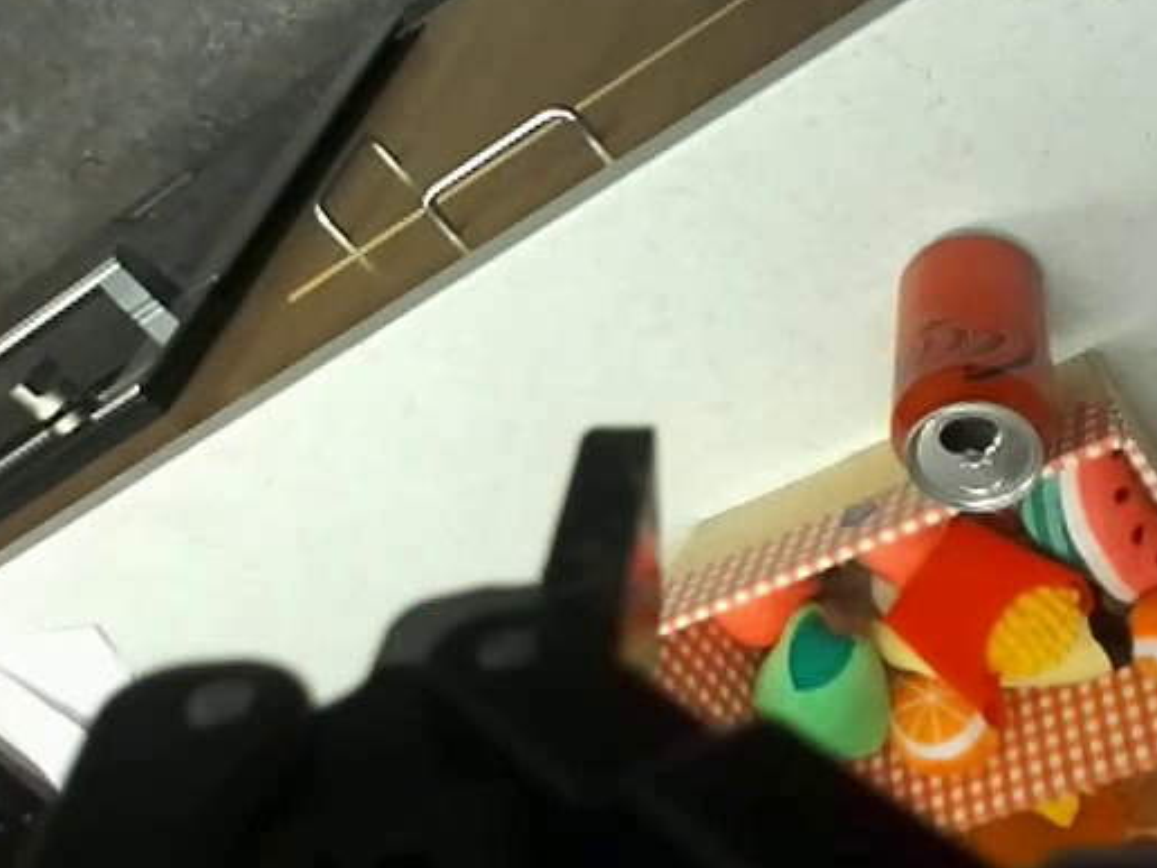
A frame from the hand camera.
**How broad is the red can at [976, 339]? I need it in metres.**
I'd say 0.062 m.

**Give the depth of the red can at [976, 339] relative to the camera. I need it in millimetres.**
The camera is 677 mm from the red can at [976, 339].

